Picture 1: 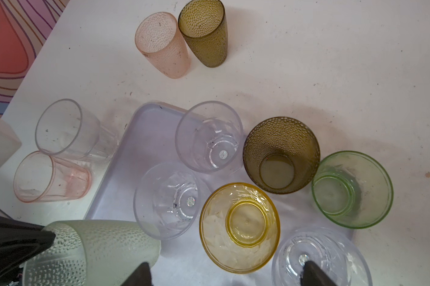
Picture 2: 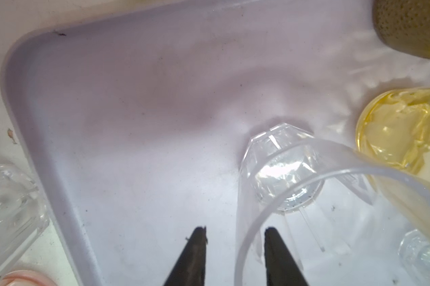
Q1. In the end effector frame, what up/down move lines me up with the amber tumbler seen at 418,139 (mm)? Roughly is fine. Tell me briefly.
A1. About 27 millimeters up.

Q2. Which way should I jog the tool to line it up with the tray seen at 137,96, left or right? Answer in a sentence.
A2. That's left.

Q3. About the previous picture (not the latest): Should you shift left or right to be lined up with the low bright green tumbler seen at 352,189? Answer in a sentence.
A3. I'm going with right.

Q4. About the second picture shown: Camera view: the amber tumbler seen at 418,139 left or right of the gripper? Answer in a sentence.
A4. Pretty sure it's right.

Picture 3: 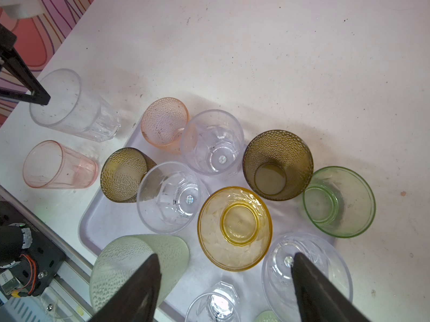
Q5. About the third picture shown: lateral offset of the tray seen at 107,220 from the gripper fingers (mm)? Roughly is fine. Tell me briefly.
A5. 205 millimeters left, approximately.

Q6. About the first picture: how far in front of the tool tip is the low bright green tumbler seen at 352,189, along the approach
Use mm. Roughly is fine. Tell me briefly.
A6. 154 millimeters from the fingertips.

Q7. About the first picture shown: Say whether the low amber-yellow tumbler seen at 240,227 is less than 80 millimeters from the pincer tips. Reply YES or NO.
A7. NO.

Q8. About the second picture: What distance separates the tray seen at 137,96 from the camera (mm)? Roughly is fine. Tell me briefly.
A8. 154 millimeters.

